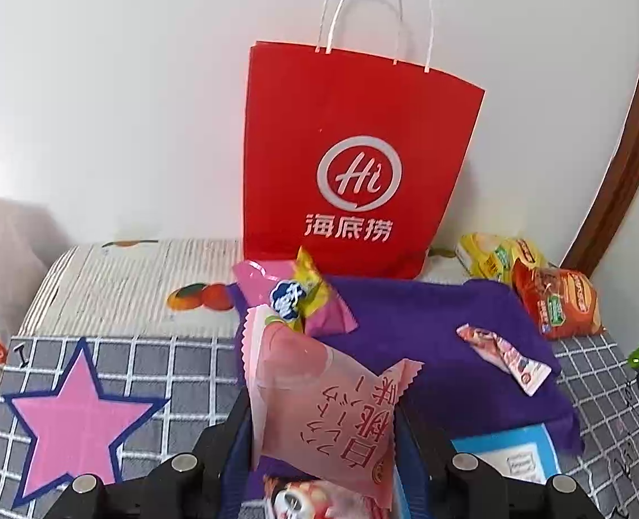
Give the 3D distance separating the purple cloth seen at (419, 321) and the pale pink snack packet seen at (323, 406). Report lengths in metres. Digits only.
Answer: 0.320
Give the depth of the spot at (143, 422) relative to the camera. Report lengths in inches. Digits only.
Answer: 9.9
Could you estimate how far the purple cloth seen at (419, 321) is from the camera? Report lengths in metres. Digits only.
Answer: 0.393
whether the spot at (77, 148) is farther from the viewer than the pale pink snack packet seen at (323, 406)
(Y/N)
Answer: Y.
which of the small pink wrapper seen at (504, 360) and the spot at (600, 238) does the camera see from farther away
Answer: spot at (600, 238)
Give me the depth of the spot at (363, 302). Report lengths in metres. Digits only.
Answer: 0.389
